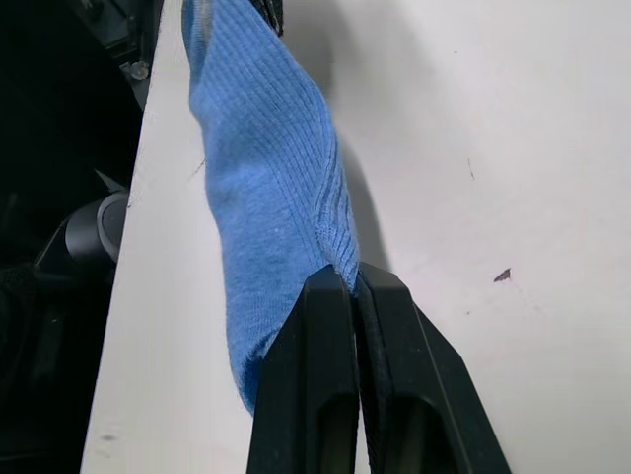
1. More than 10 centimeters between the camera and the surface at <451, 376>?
No.
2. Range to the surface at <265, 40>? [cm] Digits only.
14
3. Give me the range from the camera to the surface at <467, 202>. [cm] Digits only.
15
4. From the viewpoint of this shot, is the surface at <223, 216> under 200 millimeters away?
Yes.
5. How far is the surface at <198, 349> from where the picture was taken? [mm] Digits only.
142
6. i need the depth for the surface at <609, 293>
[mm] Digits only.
118
